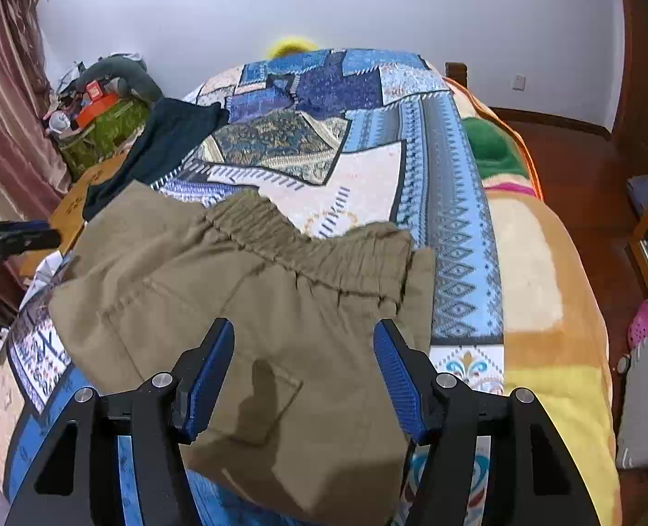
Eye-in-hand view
Check which of point x=442, y=103 and point x=227, y=431 is farther from the camera.
point x=442, y=103
farther from camera: point x=481, y=100 or point x=257, y=396?
point x=481, y=100
Could you estimate how much farther point x=510, y=371 is from the camera than point x=414, y=423?
6.0 cm
